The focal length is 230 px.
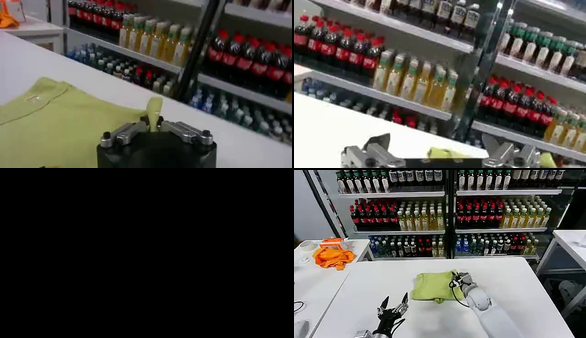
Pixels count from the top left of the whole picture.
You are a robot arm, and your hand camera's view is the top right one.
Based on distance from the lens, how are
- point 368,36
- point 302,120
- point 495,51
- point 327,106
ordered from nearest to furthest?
point 302,120 → point 327,106 → point 495,51 → point 368,36

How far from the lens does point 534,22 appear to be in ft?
4.733

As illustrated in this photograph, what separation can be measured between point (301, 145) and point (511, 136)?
105.1 centimetres

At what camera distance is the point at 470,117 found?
1087 millimetres

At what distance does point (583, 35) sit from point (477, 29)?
764 millimetres

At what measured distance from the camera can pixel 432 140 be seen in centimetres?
59.5

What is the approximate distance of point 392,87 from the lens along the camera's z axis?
112.9 cm

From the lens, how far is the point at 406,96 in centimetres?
114.5

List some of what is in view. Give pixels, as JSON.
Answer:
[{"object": "T-shirt", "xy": [445, 153]}]

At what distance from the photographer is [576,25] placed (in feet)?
4.430

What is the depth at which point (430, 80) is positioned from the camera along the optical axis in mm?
1181

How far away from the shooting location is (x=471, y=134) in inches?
54.85

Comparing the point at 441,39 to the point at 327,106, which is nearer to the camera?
the point at 327,106

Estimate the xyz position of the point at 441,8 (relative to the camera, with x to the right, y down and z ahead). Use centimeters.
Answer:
(0.7, -38.0, 113.5)

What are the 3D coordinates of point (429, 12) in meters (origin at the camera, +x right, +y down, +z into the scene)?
(-0.055, -0.360, 1.136)

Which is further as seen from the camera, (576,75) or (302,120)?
(576,75)

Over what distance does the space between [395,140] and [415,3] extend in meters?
0.797

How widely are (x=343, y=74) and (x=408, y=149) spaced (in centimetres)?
75.5
